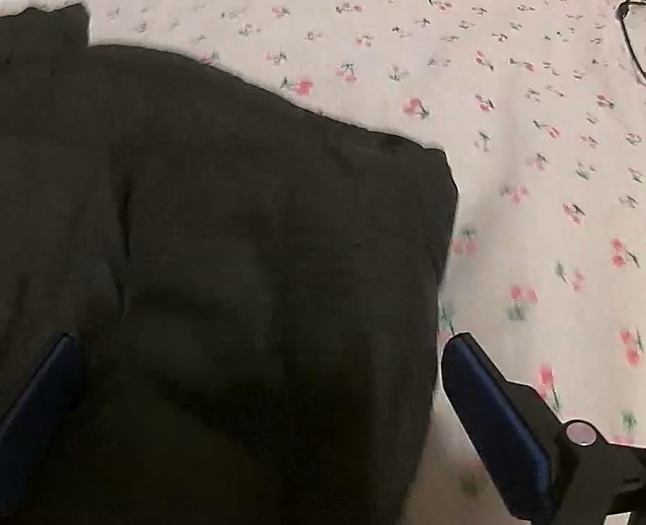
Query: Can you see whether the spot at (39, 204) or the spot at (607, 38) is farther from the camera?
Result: the spot at (607, 38)
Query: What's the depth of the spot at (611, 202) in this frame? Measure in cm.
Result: 19.4 centimeters
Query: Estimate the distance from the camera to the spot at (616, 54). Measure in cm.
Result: 29.7 centimeters
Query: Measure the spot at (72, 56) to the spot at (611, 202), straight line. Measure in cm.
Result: 29.2 centimeters
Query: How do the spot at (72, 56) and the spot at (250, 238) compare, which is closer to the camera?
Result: the spot at (250, 238)
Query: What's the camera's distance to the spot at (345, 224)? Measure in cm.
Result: 14.3 centimeters
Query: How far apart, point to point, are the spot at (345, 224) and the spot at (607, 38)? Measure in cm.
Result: 35.6 centimeters
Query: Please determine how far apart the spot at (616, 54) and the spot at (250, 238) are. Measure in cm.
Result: 36.3 centimeters
